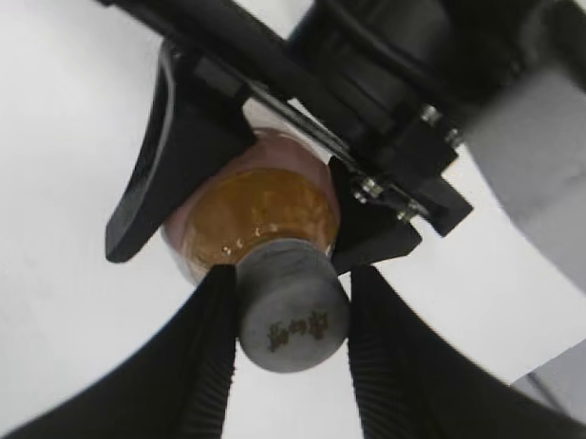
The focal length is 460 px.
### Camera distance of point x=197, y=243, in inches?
5.2

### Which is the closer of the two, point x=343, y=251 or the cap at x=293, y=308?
cap at x=293, y=308

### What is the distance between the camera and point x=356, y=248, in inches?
6.5

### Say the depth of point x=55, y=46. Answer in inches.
10.4

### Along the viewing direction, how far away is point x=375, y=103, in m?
0.113

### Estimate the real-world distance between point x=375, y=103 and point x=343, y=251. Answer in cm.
6.6

